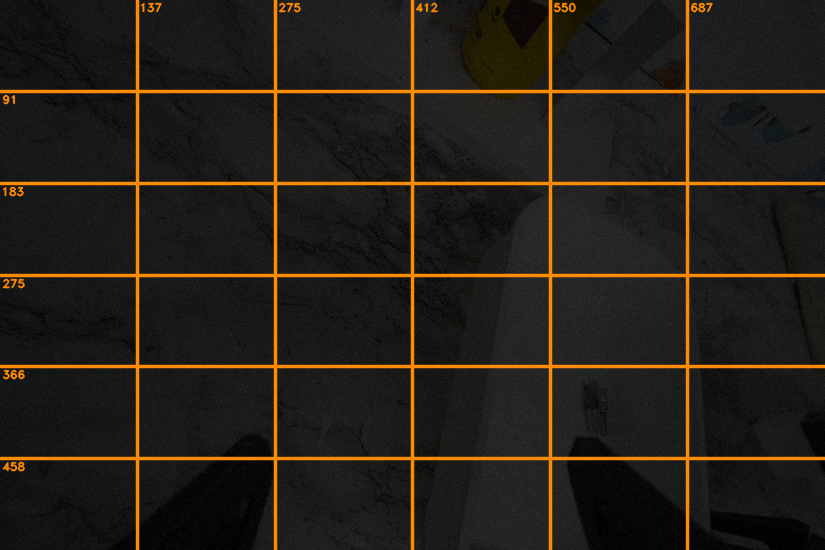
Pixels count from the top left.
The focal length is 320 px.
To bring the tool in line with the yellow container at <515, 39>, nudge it right.
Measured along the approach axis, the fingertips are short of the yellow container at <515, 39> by 221mm.
